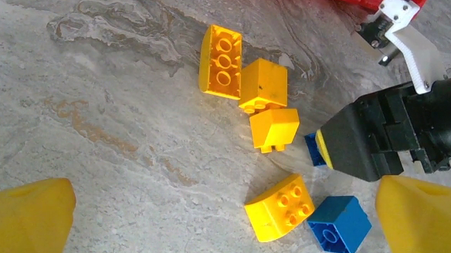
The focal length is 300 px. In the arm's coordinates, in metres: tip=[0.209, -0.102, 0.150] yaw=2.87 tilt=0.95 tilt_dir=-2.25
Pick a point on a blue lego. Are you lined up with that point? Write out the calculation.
Blue lego: pixel (340, 224)
Where the gripper would land if it went straight down: (123, 202)
Gap right in the picture ~ 0.174 m
Gap up in the picture ~ -0.016 m
Picture right, in the arm's axes = (cos(yaw), sin(yaw)) = (cos(2.87), sin(2.87)) = (-0.963, 0.268)
Picture up, in the arm's axes = (-sin(yaw), cos(yaw)) = (-0.268, -0.963)
Move = gap right * picture right + gap up * picture up = 0.174 * (-0.963, 0.268) + (-0.016) * (-0.268, -0.963) = (-0.163, 0.062) m
Goal = tip + move = (0.209, -0.102) + (-0.163, 0.062) = (0.046, -0.040) m
Distance to move = sqrt((-0.163)**2 + 0.062**2) = 0.174 m
Lined up (within 0.02 m)? 0.174 >= 0.02, so no
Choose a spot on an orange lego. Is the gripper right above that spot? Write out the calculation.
Orange lego: pixel (264, 79)
Where the gripper would land if it went straight down: (123, 202)
Gap right in the picture ~ 0.101 m
Gap up in the picture ~ 0.101 m
Picture right, in the arm's axes = (cos(yaw), sin(yaw)) = (cos(2.87), sin(2.87)) = (-0.963, 0.268)
Picture up, in the arm's axes = (-sin(yaw), cos(yaw)) = (-0.268, -0.963)
Move = gap right * picture right + gap up * picture up = 0.101 * (-0.963, 0.268) + 0.101 * (-0.268, -0.963) = (-0.124, -0.070) m
Goal = tip + move = (0.209, -0.102) + (-0.124, -0.070) = (0.085, -0.172) m
Distance to move = sqrt((-0.124)**2 + (-0.070)**2) = 0.142 m
Lined up (within 0.02 m)? 0.142 >= 0.02, so no
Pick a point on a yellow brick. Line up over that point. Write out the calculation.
Yellow brick: pixel (285, 206)
Where the gripper would land if it went straight down: (123, 202)
Gap right in the picture ~ 0.122 m
Gap up in the picture ~ -0.001 m
Picture right, in the arm's axes = (cos(yaw), sin(yaw)) = (cos(2.87), sin(2.87)) = (-0.963, 0.268)
Picture up, in the arm's axes = (-sin(yaw), cos(yaw)) = (-0.268, -0.963)
Move = gap right * picture right + gap up * picture up = 0.122 * (-0.963, 0.268) + (-0.001) * (-0.268, -0.963) = (-0.117, 0.034) m
Goal = tip + move = (0.209, -0.102) + (-0.117, 0.034) = (0.092, -0.068) m
Distance to move = sqrt((-0.117)**2 + 0.034**2) = 0.122 m
Already lined up (within 0.02 m)? 0.122 >= 0.02, so no
